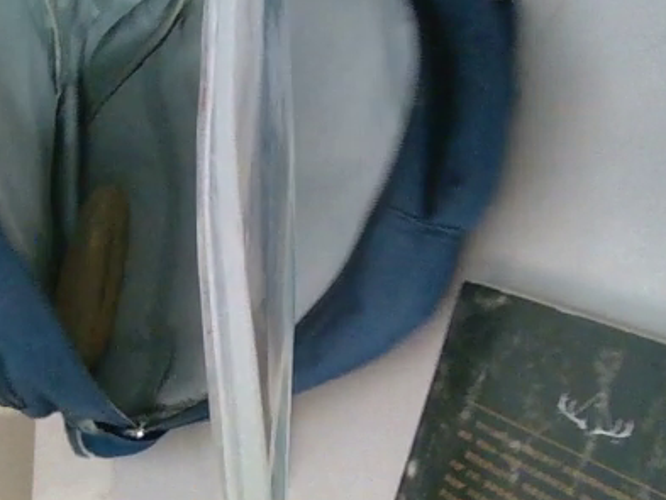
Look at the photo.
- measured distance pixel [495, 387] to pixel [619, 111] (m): 0.125
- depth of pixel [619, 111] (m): 0.293
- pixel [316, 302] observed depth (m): 0.317
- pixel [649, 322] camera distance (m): 0.271
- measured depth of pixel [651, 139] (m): 0.282
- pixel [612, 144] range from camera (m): 0.293
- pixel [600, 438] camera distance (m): 0.262
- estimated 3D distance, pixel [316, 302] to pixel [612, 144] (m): 0.142
